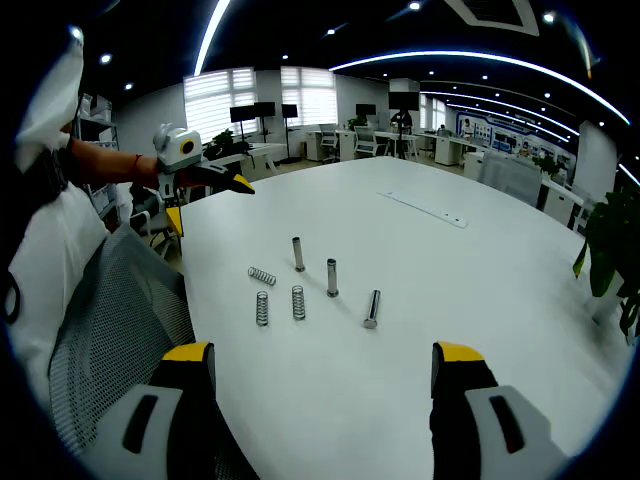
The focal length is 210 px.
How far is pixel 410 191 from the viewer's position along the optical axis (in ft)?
2.169

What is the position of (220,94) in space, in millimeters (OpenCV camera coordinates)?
(-2176, -3239, 3184)

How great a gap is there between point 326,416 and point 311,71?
5981 millimetres

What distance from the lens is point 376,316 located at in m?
0.262

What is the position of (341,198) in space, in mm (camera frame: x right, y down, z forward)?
(53, -147, 619)

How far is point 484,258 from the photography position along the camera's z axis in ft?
1.117

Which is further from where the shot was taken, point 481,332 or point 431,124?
point 431,124

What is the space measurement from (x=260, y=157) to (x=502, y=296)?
305.4 cm

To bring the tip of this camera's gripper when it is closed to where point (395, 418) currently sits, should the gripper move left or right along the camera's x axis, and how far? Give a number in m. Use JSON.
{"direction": "right", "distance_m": 0.067}

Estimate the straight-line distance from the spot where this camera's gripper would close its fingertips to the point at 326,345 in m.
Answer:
0.119

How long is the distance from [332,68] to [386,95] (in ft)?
7.487

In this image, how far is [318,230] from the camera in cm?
46.1

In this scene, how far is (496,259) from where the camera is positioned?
33.4 centimetres

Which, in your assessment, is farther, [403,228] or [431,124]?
[431,124]

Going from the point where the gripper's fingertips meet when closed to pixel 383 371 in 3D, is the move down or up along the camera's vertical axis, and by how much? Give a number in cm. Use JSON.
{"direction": "down", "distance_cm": 7.4}

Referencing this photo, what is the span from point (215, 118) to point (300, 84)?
7.244ft

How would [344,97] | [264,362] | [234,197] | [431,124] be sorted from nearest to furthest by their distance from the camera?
[264,362]
[234,197]
[344,97]
[431,124]

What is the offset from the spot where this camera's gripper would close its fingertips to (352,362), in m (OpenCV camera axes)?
(0.028, 0.067, 0.085)

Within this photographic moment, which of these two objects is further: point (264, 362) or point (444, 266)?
point (444, 266)

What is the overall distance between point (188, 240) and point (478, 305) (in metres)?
0.628

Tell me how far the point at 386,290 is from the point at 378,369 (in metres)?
0.128

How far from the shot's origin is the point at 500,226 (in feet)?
1.474

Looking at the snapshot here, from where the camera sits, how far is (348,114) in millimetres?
5039

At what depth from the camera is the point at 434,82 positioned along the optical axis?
4214 millimetres

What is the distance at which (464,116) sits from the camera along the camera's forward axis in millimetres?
5317

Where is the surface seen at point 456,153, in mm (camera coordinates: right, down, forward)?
(3603, -2559, 4481)

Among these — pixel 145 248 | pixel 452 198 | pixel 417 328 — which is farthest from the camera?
pixel 452 198
